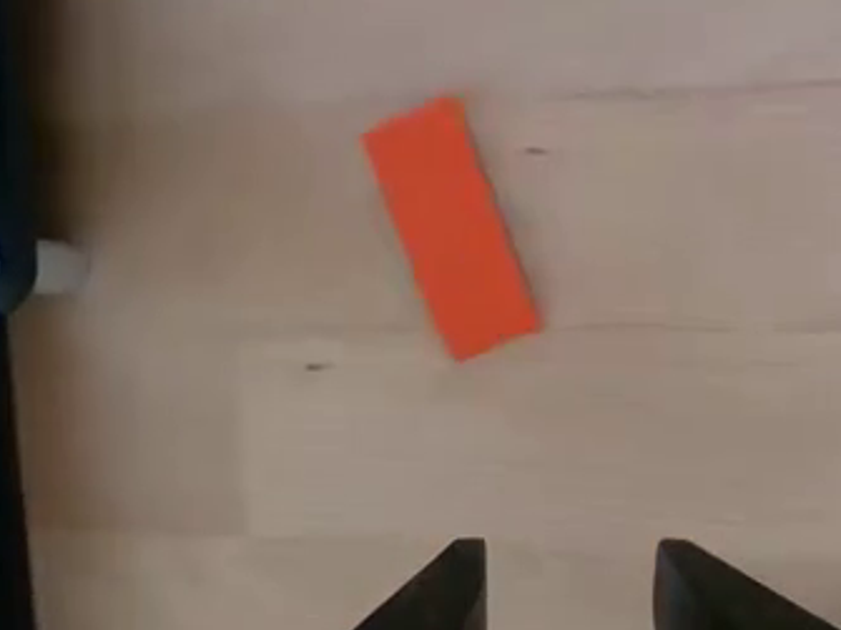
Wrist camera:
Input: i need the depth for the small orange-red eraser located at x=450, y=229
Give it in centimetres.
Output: around 17.0 centimetres
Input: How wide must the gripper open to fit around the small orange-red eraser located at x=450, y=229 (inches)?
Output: around 0.9 inches
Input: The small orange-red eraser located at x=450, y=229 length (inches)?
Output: around 2.1 inches
